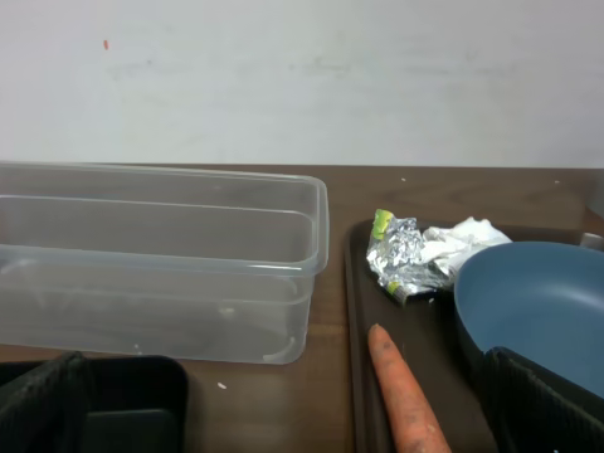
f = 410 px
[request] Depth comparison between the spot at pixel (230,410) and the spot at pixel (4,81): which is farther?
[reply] Seen from the camera, of the spot at pixel (230,410) and the spot at pixel (4,81) the further one is the spot at pixel (4,81).
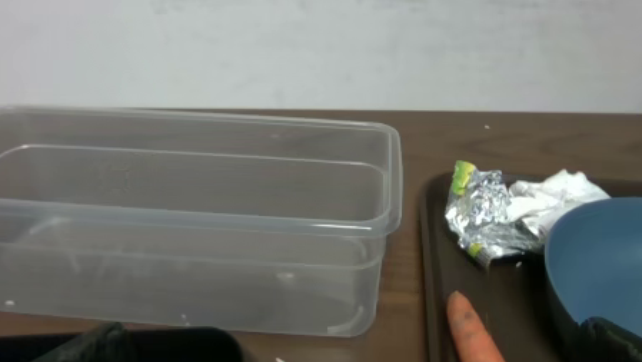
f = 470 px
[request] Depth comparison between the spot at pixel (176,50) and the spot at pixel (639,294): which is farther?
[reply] Seen from the camera, of the spot at pixel (176,50) and the spot at pixel (639,294) the further one is the spot at pixel (176,50).
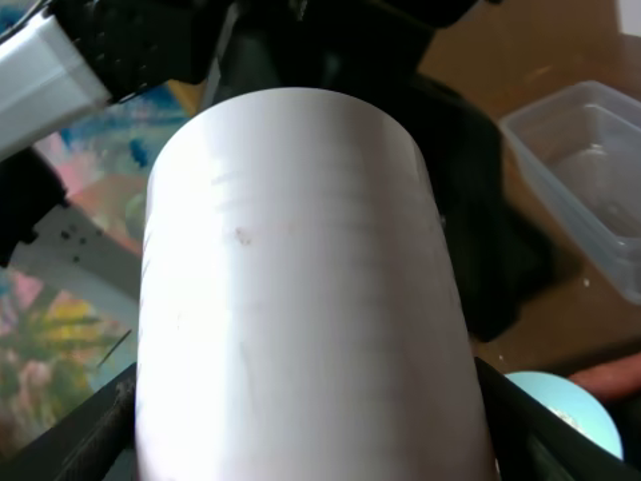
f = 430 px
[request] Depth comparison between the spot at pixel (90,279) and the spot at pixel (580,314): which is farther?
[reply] Seen from the camera, of the spot at pixel (90,279) and the spot at pixel (580,314) the further one is the spot at pixel (580,314).
